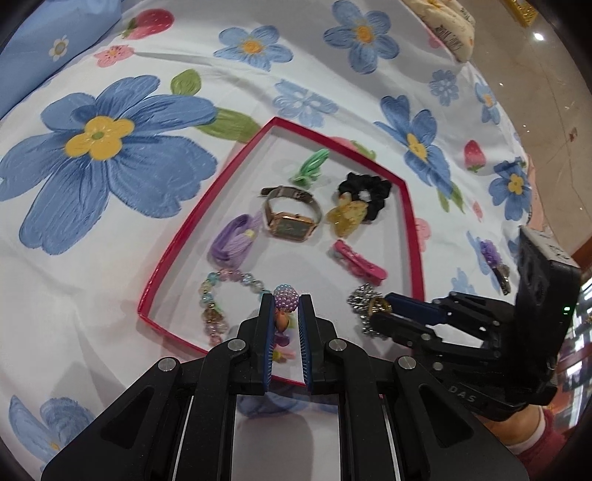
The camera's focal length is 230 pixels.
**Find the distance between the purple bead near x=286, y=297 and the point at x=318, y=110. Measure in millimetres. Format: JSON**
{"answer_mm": 331}

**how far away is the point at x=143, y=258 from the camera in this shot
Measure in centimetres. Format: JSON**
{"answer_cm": 13.7}

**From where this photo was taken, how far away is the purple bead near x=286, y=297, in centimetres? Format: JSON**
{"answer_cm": 12.6}

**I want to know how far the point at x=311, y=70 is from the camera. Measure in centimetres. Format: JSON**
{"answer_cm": 34.9}

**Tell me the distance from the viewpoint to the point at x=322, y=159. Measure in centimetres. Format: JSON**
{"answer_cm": 25.4}

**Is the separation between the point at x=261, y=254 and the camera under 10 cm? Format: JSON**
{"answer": false}

